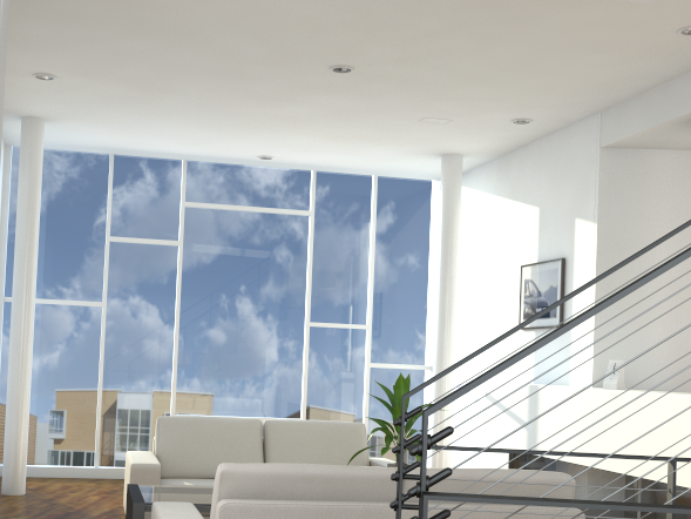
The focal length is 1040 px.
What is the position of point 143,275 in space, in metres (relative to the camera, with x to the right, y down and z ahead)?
(-1.51, 0.12, 7.73)

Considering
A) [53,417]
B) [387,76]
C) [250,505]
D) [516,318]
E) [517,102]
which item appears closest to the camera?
[250,505]

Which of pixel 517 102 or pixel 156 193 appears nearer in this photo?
pixel 517 102

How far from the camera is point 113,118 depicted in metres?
6.56

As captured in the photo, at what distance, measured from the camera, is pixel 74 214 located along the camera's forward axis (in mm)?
7635

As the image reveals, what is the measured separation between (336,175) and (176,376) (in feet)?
6.56

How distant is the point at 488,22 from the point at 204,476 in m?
2.95

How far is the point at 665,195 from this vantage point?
19.7 feet

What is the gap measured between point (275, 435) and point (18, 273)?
1954mm

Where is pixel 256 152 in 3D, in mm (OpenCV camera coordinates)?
(-641, -766, 7477)

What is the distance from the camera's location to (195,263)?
309 inches

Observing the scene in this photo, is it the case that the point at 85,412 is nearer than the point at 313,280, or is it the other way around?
the point at 85,412

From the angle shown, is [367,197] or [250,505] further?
[367,197]

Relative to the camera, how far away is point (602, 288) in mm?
5959

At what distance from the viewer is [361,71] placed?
5372mm

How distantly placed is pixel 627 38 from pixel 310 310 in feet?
12.6

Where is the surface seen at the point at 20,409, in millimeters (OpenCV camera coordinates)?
(-2050, 942, 6407)

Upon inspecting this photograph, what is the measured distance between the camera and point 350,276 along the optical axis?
8155 millimetres

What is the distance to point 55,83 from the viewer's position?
5.78m

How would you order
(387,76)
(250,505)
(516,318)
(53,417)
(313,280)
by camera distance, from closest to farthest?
(250,505), (387,76), (516,318), (53,417), (313,280)

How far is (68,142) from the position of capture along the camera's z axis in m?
7.35

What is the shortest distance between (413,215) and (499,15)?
154 inches

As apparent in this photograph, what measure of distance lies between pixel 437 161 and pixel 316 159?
0.87 metres
